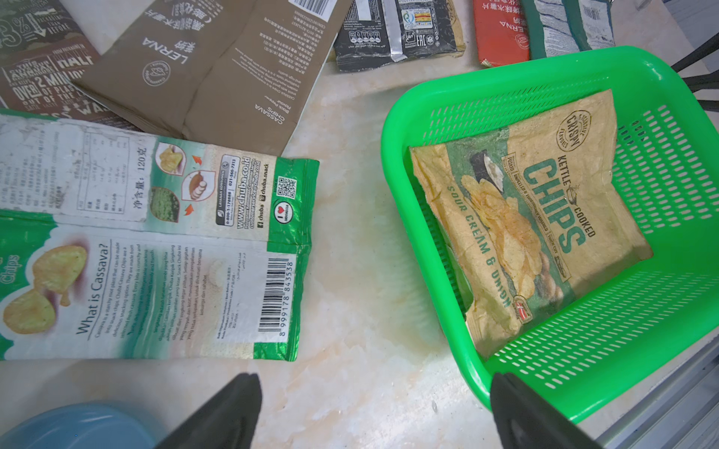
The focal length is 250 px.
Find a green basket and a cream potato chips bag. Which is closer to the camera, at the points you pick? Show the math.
Green basket: pixel (585, 356), depth ≈ 21.0 cm
Cream potato chips bag: pixel (530, 211), depth ≈ 28.2 cm
Compare the depths: 21.0 < 28.2
Closer: green basket
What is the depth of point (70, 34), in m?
0.237
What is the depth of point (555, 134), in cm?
30.0
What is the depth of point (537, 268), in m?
0.264
